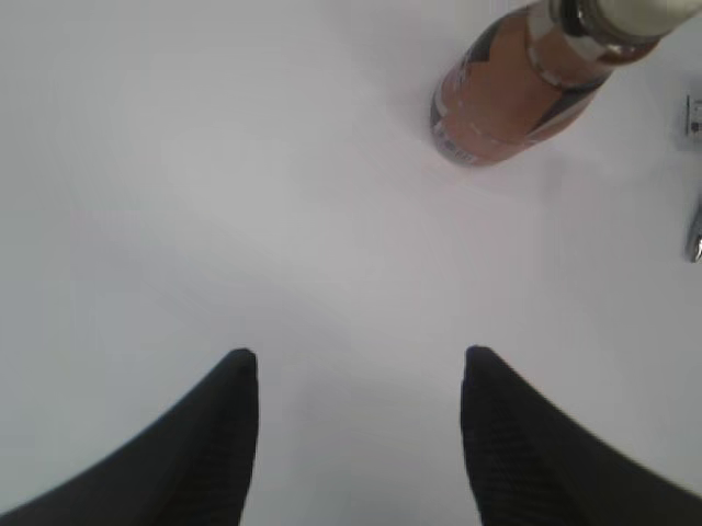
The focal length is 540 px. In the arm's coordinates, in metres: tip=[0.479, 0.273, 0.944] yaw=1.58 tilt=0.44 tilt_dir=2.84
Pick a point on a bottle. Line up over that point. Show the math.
Bottle: at (534, 70)
Spot straight below the gripper: (311, 318)
Gap right in the picture ~ 0.076 m
Gap up in the picture ~ 0.102 m
Picture right, in the arm's axes = (cos(yaw), sin(yaw)) = (cos(1.58), sin(1.58)) = (-0.009, 1.000)
Picture up, in the arm's axes = (-sin(yaw), cos(yaw)) = (-1.000, -0.009)
Move = gap right * picture right + gap up * picture up = 0.076 * (-0.009, 1.000) + 0.102 * (-1.000, -0.009) = (-0.103, 0.075) m
New position = tip + move = (0.479, 0.273) + (-0.103, 0.075) = (0.376, 0.348) m
Distance to move = sqrt((-0.103)**2 + 0.075**2) = 0.127 m
Already lined up (within 0.02 m)? 0.127 >= 0.02, so no
